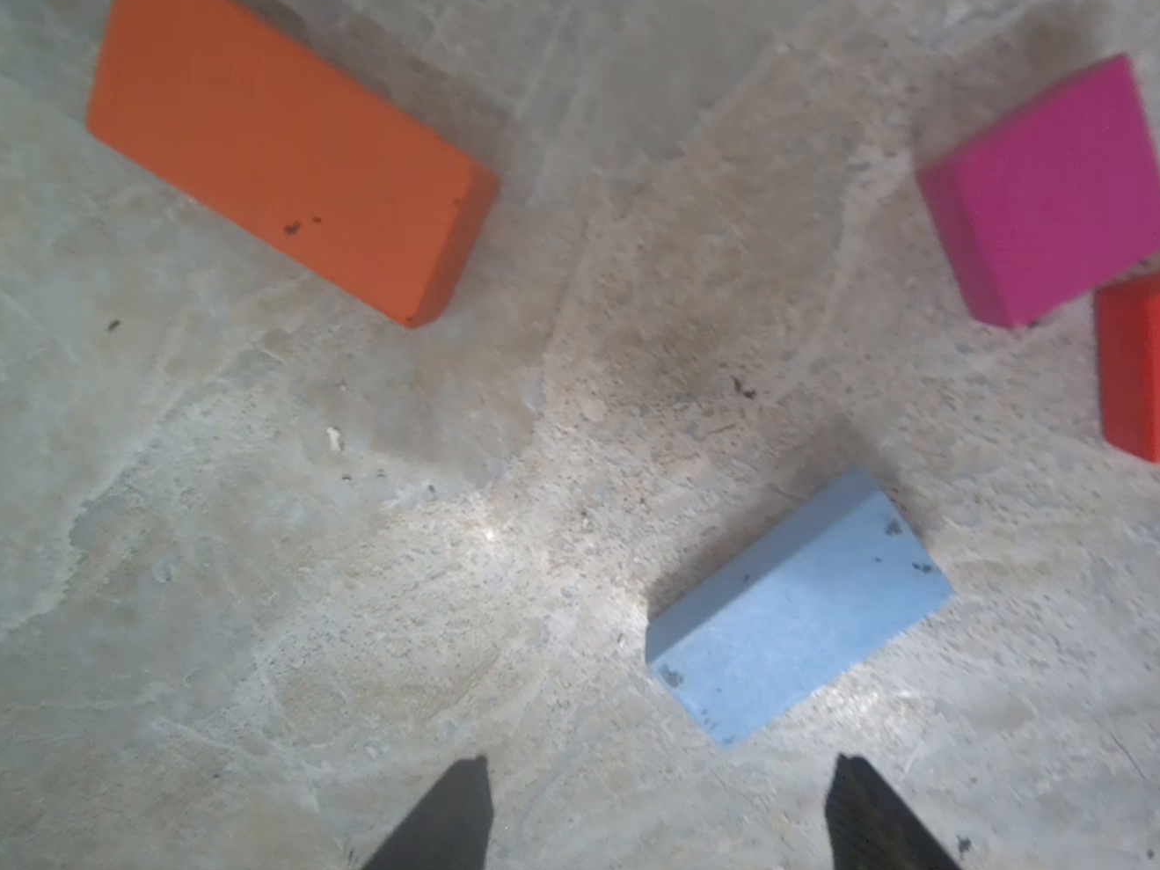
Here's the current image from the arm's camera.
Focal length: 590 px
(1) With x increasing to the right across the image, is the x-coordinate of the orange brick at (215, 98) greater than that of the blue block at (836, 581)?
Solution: no
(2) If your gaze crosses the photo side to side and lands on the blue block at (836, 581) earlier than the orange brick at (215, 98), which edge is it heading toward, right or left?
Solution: left
